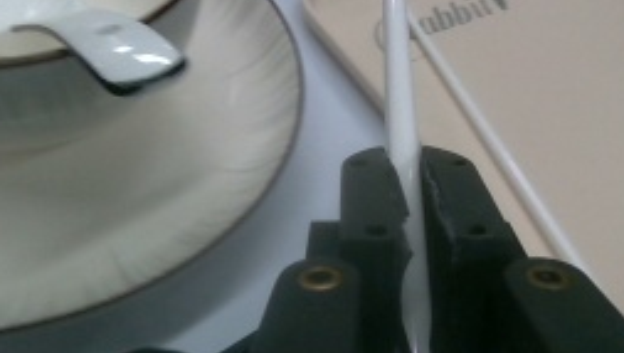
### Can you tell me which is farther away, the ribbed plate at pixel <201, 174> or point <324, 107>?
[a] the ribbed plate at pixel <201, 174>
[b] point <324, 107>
b

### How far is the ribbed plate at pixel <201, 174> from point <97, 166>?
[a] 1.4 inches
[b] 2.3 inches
a

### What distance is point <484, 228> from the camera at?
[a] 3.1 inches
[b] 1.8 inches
a

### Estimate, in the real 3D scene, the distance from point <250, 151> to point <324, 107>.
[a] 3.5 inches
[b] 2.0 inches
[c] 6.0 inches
b

